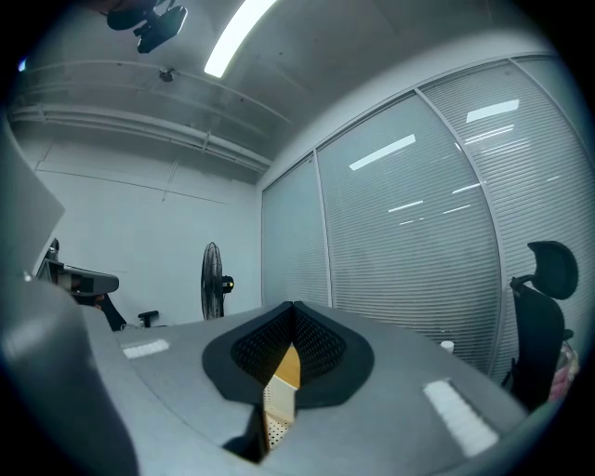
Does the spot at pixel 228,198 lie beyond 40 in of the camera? Yes.
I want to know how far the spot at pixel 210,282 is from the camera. Its depth is about 1.072 m.
